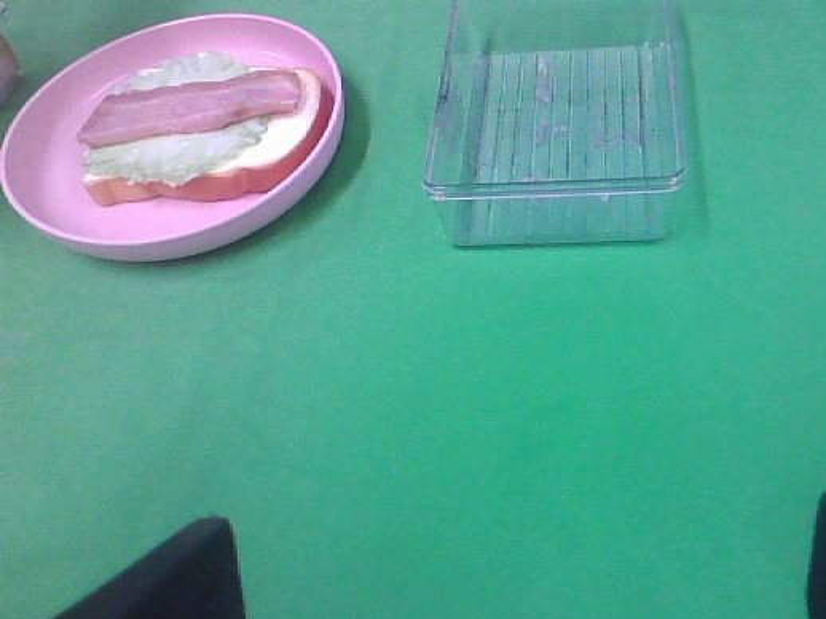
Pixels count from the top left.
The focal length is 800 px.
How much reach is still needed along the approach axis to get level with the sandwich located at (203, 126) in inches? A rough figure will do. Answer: 16
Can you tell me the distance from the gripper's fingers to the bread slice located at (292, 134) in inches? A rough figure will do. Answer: 16
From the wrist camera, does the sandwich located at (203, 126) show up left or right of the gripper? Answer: left
